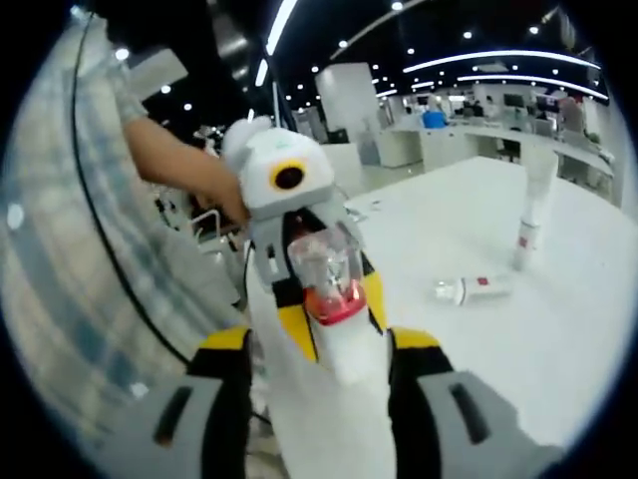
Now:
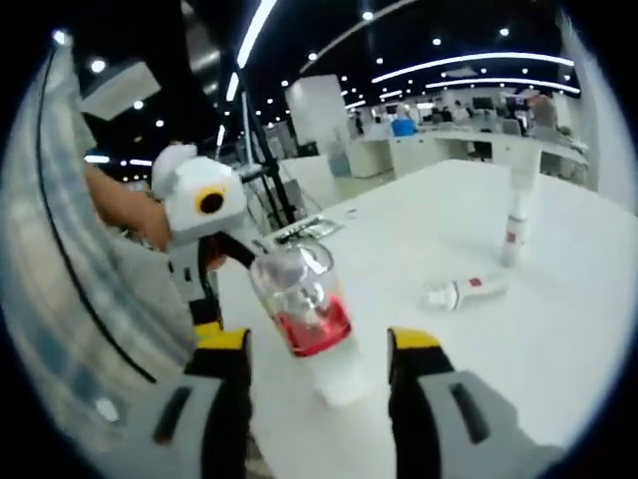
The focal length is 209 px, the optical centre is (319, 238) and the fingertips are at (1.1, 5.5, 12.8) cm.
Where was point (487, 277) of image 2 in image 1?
[495, 278]
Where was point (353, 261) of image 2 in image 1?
[372, 252]
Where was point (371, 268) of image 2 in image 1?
[388, 260]
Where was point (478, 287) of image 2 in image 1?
[484, 286]
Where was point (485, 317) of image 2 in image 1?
[488, 316]
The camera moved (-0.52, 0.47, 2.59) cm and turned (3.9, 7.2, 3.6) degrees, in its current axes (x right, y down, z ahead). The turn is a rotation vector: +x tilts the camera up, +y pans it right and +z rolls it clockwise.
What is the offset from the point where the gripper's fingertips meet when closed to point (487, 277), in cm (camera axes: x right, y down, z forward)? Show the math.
Match in image 1: (495, 278)
Lens distortion: too large to triangulate
Depth ≈ 19.7 cm
Right of the camera ≈ 21.4 cm
Down from the camera ≈ 5.0 cm
From the fingertips = (right, down, depth) − fingertips = (21.4, 5.0, 19.7) − (1.1, 5.5, 12.8) = (20.3, -0.5, 6.9) cm
Between the fingers? no
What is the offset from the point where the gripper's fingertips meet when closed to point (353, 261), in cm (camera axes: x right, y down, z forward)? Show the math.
Match in image 1: (372, 252)
Lens distortion: small
With the camera's turn undone = (372, 252) rotated by (-3.9, -7.2, -3.6) degrees = (346, 263)
Parallax in x = 346 − 353 = -7 px, too small to triangulate
Depth ≈ 36.1 cm
Right of the camera ≈ 6.0 cm
Down from the camera ≈ 4.2 cm
From the fingertips = (right, down, depth) − fingertips = (6.0, 4.2, 36.1) − (1.1, 5.5, 12.8) = (4.9, -1.3, 23.3) cm
Between the fingers? no
